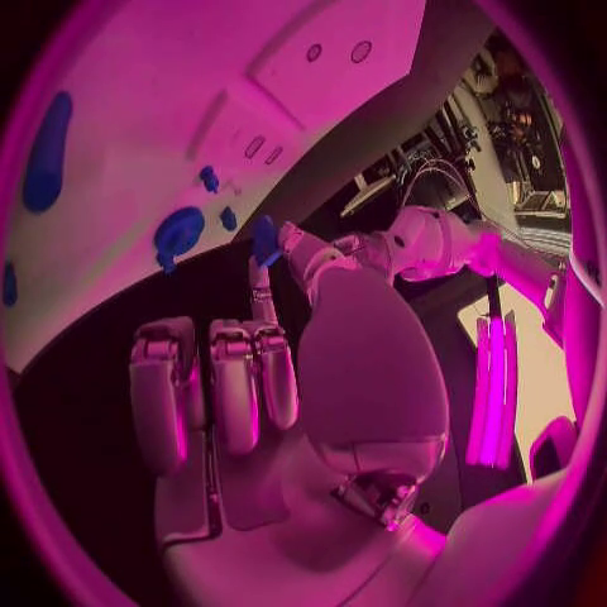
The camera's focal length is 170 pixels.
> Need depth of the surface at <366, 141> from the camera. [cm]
27.8 cm
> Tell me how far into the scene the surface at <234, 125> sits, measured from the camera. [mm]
99 mm
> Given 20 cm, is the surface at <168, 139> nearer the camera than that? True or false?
true
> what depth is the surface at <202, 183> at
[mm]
139 mm
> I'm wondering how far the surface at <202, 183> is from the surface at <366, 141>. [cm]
32.6 cm
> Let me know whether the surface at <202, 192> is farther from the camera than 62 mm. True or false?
true
